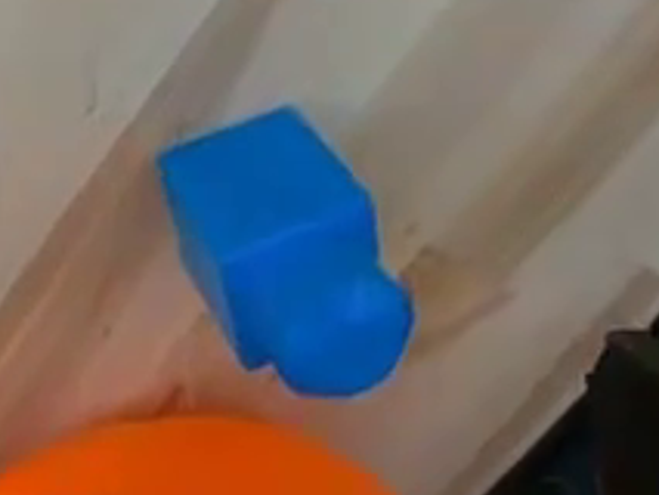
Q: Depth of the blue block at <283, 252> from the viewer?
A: 18.3 cm.
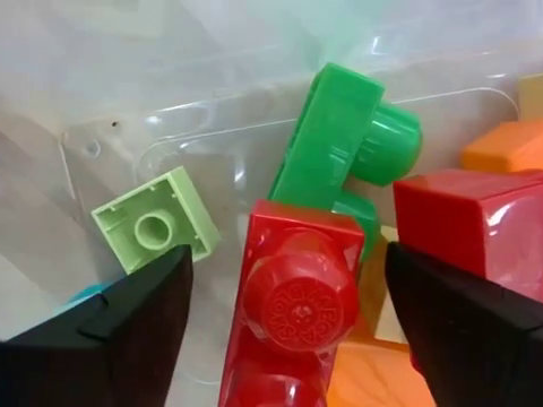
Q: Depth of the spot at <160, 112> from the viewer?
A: 14.4 cm.
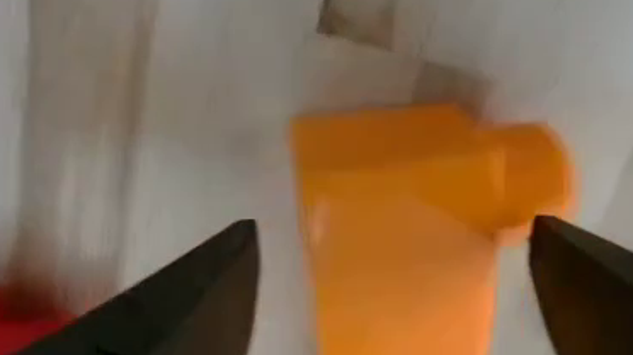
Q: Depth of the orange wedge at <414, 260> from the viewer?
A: 10.4 cm.
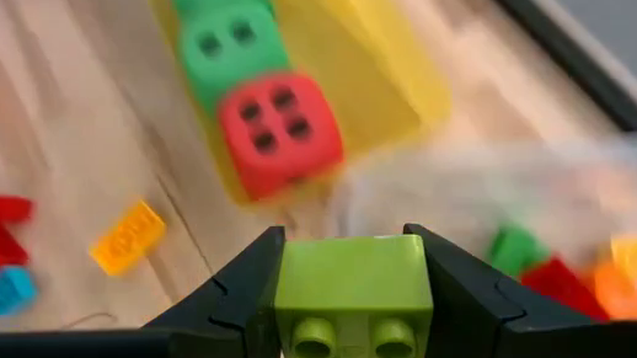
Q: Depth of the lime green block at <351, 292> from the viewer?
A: 8.1 cm.
